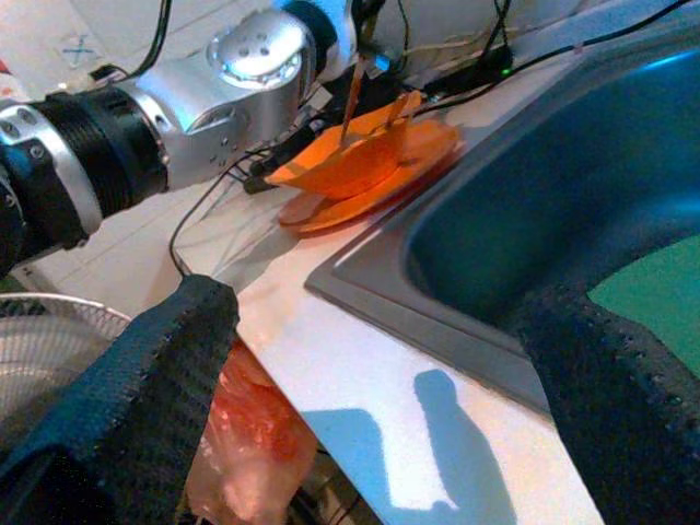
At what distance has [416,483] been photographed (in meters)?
0.164

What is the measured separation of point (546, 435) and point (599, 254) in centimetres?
34.8

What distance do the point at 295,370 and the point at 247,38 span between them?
0.209 meters

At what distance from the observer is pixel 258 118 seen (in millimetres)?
278

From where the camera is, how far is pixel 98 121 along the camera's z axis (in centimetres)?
22.1

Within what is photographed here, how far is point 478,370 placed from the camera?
7.54 inches

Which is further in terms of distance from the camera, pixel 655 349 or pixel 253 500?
pixel 253 500

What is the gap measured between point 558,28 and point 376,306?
0.471 m

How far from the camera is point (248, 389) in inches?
22.05

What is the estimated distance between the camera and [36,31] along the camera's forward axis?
77.0 centimetres

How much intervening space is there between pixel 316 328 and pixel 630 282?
0.289 m

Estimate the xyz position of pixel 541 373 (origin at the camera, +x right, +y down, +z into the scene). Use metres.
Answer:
(0.042, 0.025, 0.094)

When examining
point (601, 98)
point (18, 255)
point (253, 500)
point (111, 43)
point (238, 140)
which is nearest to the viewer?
point (18, 255)

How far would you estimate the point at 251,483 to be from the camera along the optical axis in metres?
0.543

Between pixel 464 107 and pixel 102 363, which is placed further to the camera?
pixel 464 107

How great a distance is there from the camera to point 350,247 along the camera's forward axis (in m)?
0.381

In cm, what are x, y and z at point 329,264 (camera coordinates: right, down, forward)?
(-1.6, 0.7, 37.7)

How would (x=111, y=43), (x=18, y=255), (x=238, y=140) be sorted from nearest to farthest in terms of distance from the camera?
(x=18, y=255) → (x=238, y=140) → (x=111, y=43)

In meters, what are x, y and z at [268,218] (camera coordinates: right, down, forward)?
(-0.117, -0.056, 0.647)

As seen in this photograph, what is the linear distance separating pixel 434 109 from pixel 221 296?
59.8 cm

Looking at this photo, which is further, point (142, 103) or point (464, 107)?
point (464, 107)

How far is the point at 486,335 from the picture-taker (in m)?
0.214

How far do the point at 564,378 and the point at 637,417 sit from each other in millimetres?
20
